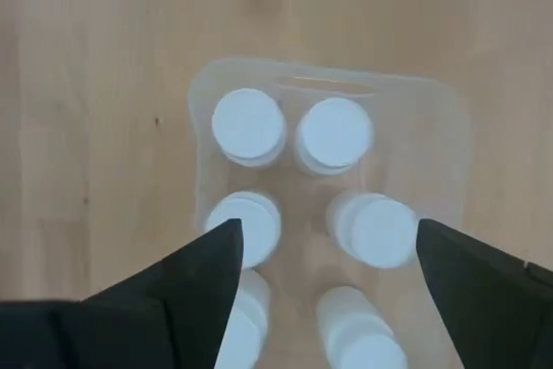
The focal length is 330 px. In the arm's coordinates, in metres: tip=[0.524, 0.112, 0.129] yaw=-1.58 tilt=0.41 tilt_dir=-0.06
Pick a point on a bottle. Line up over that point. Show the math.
Bottle: pixel (248, 122)
Going straight down, the gripper lands at: (303, 219)
Gap right in the image: about -0.031 m
Gap up in the image: about 0.052 m
Image right, in the arm's axes = (cos(yaw), sin(yaw)) = (cos(-1.58), sin(-1.58)) = (-0.009, -1.000)
Image up, in the arm's axes = (-sin(yaw), cos(yaw)) = (1.000, -0.009)
Move = gap right * image right + gap up * image up = -0.031 * (-0.009, -1.000) + 0.052 * (1.000, -0.009) = (0.052, 0.031) m
New position = tip + move = (0.524, 0.112) + (0.052, 0.031) = (0.576, 0.143) m
Length of the move = sqrt(0.052^2 + 0.031^2) = 0.061 m
Lined up before moving (within 0.02 m)? 0.061 >= 0.02, so no
